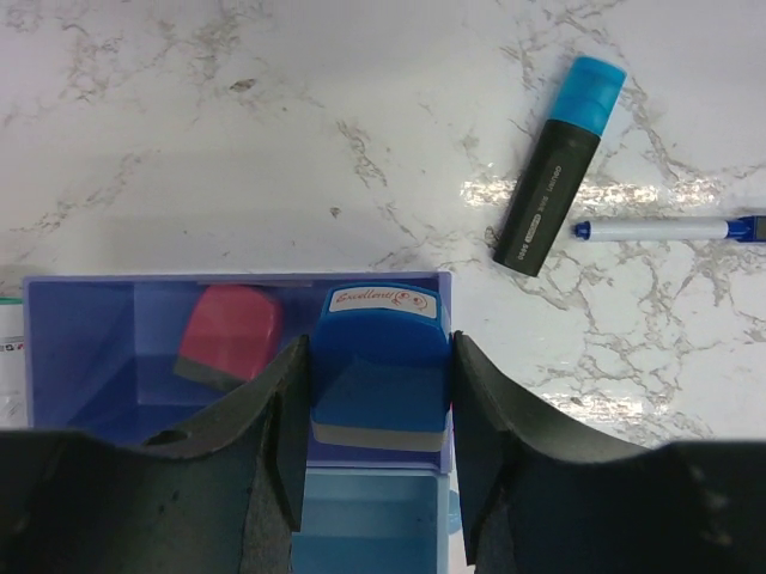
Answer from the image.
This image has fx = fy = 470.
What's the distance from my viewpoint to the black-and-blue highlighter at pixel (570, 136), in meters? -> 0.219 meters
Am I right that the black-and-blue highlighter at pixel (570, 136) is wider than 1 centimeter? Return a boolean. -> true
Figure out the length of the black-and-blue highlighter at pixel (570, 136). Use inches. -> 4.1 inches
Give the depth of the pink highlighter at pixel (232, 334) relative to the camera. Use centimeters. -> 22.6 centimeters
